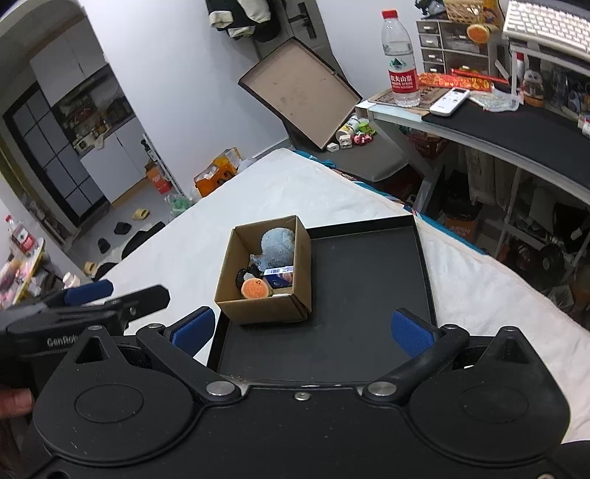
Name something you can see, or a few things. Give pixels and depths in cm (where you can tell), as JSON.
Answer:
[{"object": "blue packet", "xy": [279, 275], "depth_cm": 53.9}, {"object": "open flat cardboard box", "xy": [299, 92], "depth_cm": 95.6}, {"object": "fluffy blue-grey plush", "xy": [277, 243], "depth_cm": 54.7}, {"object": "small cardboard box", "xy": [258, 311], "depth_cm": 47.8}, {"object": "desk", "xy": [498, 125], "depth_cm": 38.4}, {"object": "water bottle", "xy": [402, 59]}]

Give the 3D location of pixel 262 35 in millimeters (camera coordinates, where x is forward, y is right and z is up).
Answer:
(1217, -222, 1169)

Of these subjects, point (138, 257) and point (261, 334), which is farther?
point (138, 257)

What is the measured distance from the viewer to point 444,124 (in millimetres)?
426

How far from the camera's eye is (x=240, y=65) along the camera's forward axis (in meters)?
1.546

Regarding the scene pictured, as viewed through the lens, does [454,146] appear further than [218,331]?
Yes

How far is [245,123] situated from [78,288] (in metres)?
1.830

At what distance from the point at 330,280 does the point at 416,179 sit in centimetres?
59.9

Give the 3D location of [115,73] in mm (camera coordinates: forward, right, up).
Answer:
(1130, -1121, 1017)

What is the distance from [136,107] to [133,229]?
41.44 inches

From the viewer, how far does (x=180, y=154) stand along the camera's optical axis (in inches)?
64.66

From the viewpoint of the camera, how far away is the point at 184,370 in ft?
0.200

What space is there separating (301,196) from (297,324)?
40.1 cm

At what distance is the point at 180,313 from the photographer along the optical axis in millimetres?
623

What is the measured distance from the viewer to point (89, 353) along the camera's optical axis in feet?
0.213

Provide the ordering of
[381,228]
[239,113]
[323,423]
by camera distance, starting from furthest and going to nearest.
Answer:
[239,113] → [381,228] → [323,423]

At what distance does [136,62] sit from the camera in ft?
3.838

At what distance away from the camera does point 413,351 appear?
10.5 cm
